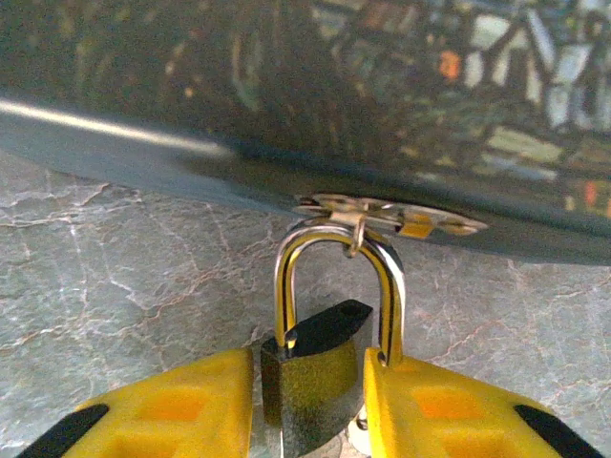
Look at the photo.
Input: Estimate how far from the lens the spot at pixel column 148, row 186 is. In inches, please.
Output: 3.7 in.
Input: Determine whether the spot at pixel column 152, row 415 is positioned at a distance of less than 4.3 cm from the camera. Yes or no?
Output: No.
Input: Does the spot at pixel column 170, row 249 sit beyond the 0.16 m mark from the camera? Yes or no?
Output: No.
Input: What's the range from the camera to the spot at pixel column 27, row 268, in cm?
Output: 9.7 cm.
